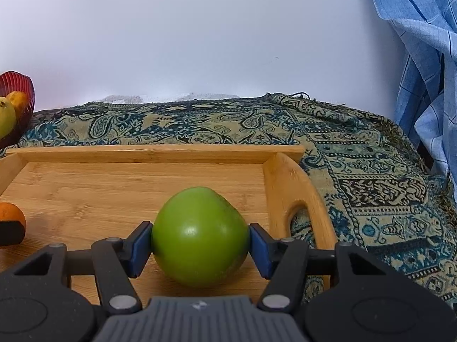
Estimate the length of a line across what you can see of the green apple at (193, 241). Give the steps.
Actual size ≈ 4.7 cm
Edge pixels: (161, 269), (234, 207)
Size in the image = √((234 − 161)² + (269 − 207)²) = 96 px
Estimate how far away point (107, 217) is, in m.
0.214
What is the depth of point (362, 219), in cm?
19.8
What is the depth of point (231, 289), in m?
0.154
